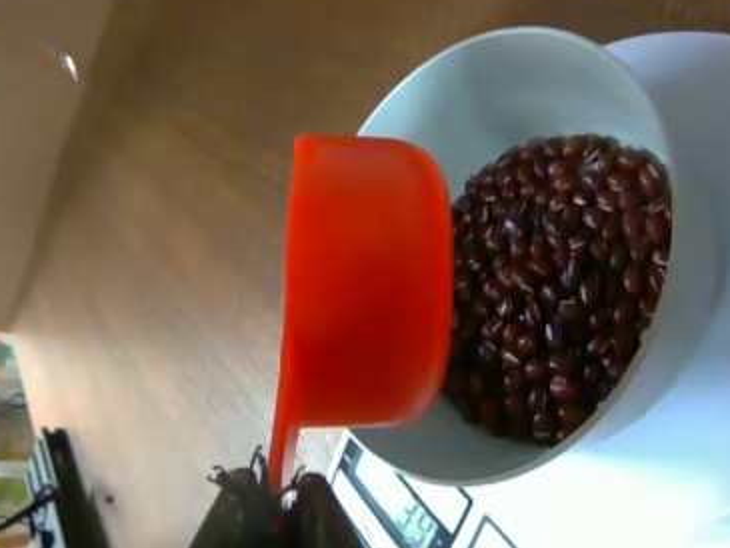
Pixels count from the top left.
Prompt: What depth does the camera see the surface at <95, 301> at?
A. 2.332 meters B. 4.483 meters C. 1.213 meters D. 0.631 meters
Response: D.

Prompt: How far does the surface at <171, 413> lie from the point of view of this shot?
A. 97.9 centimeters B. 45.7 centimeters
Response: B.

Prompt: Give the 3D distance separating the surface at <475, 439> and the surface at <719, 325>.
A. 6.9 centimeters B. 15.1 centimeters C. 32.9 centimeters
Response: A.

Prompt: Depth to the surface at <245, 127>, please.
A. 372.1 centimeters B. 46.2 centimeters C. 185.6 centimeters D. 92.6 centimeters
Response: B.

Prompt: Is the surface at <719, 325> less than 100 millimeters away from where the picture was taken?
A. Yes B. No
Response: B.

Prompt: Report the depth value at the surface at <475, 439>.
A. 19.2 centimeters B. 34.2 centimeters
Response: A.

